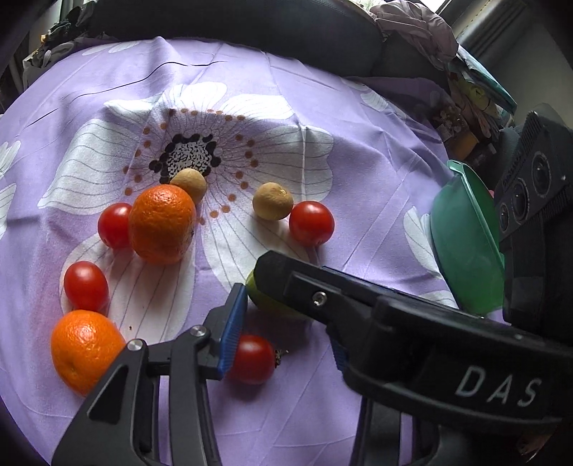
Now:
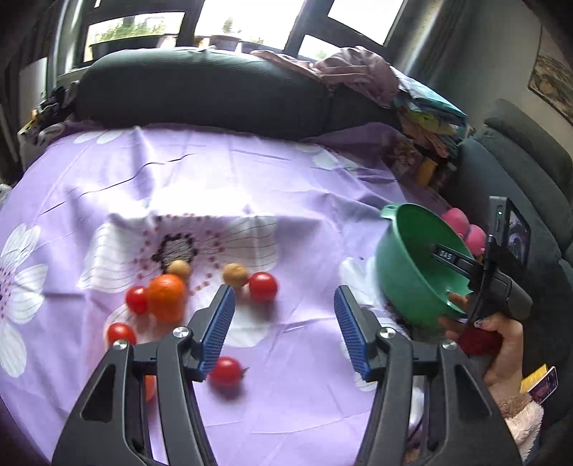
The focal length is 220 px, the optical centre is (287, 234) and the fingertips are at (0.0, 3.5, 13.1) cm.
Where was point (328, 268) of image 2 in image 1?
[390, 215]
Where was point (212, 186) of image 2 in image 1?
[247, 91]
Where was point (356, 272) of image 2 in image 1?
[421, 227]
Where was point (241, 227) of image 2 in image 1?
[286, 138]
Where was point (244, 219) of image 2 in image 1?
[290, 129]
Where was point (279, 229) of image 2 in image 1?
[333, 151]
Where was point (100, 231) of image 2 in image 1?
[84, 129]
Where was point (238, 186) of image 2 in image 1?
[280, 96]
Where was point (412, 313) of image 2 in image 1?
[464, 292]
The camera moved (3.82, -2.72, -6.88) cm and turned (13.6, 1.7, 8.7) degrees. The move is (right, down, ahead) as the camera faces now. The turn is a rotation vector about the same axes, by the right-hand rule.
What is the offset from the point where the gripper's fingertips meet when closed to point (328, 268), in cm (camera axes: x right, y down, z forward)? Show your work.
Match in image 1: (390, 215)
Lens distortion: too large to triangulate
Estimated depth: about 25.1 cm
Right of the camera = (x - centre x) * depth / focal length = (328 - 287) * 25.1 / 220 = 4.7 cm
Down from the camera = (y - centre y) * depth / focal length = (268 - 234) * 25.1 / 220 = 3.9 cm
Offset = (right, down, depth) - fingertips = (4.7, 3.9, 25.1) - (0.0, 3.5, 13.1) = (4.7, 0.4, 12.0) cm
Between the fingers? no
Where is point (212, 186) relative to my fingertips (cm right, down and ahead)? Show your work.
Match in image 1: (247, 91)
Lens distortion: too large to triangulate
Estimated depth: about 30.1 cm
Right of the camera: about -10.9 cm
Down from the camera: about -6.9 cm
Offset = (right, down, depth) - fingertips = (-10.9, -6.9, 30.1) - (0.0, 3.5, 13.1) = (-10.9, -10.4, 17.0) cm
Between the fingers? no
